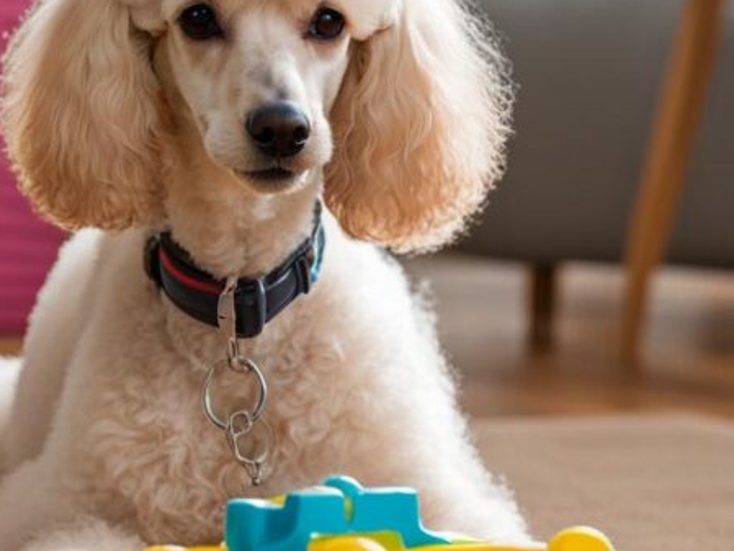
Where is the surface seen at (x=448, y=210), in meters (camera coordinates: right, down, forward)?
(0.07, -0.06, 1.96)

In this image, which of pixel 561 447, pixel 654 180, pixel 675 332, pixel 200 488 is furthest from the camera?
pixel 675 332

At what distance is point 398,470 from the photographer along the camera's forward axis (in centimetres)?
180

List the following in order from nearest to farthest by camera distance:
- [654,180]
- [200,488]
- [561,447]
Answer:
[200,488] → [561,447] → [654,180]

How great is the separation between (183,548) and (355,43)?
0.53 meters

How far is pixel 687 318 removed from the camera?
509 centimetres

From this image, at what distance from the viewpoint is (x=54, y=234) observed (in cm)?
452

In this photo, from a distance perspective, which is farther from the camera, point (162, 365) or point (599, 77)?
point (599, 77)

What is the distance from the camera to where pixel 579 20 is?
4.32m

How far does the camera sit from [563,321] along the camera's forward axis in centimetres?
498

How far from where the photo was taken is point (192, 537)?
1.77 meters

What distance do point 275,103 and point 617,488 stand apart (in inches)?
41.5

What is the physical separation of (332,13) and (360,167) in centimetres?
15

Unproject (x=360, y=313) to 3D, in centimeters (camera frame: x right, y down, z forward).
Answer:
(-1, 3, 185)

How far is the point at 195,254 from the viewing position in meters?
1.85

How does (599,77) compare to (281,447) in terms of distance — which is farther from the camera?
(599,77)

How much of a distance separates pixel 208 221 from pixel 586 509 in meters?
0.79

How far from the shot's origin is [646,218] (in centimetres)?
387

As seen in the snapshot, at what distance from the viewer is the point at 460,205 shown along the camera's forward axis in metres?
1.97

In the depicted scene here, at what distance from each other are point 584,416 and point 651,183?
2.12 feet

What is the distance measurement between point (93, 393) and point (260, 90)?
0.90 ft

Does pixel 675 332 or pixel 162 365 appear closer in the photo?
pixel 162 365

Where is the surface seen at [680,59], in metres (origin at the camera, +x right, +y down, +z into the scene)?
(0.53, -0.36, 3.82)
